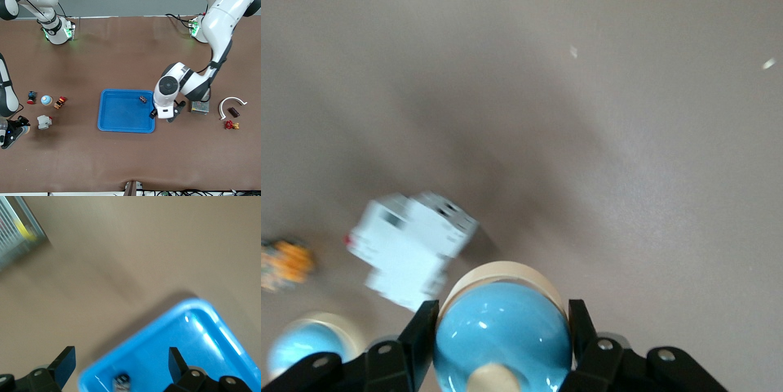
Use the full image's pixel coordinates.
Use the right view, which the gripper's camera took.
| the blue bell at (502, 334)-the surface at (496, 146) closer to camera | The blue bell at (502, 334) |
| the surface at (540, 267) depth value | 24.8 cm |
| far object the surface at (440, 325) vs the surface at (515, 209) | The surface at (515, 209) |
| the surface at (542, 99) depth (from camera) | 22.7 cm |
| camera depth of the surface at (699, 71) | 21.2 cm |
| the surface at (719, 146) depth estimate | 21.9 cm |
